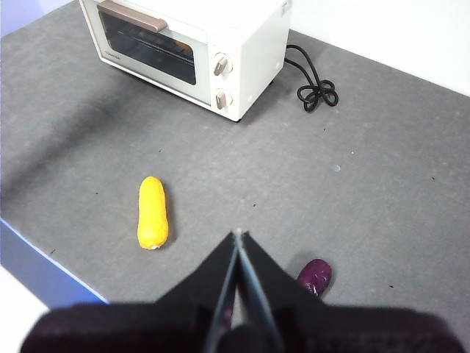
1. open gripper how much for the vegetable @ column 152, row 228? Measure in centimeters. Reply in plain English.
The true width of the vegetable @ column 152, row 228 is 4.2 centimeters.
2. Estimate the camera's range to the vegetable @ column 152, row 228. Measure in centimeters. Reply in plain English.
In camera coordinates, the vegetable @ column 152, row 228 has a depth of 50.3 centimeters.
